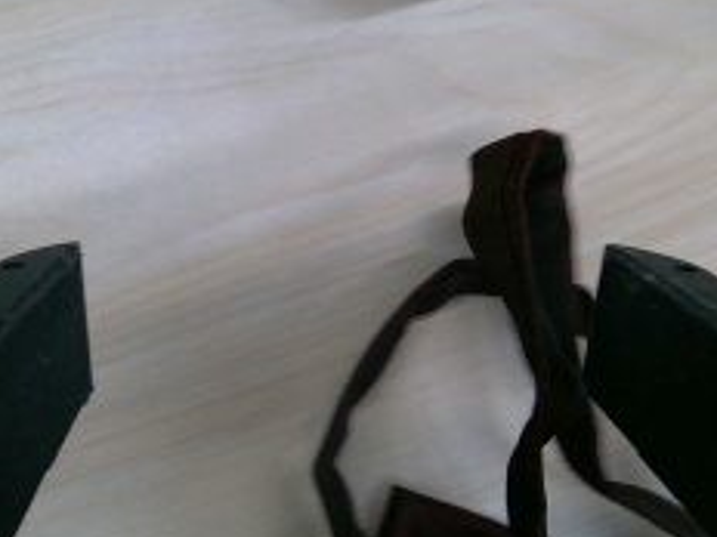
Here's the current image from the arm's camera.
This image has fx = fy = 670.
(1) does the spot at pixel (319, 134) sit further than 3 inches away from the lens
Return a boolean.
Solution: True
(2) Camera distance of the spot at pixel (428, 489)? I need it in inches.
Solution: 5.6
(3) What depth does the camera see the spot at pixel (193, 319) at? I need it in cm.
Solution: 13.6
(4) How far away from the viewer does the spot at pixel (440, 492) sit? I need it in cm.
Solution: 14.2
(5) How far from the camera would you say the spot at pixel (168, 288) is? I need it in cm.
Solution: 13.6
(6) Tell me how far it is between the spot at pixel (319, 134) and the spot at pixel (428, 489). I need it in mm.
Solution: 79
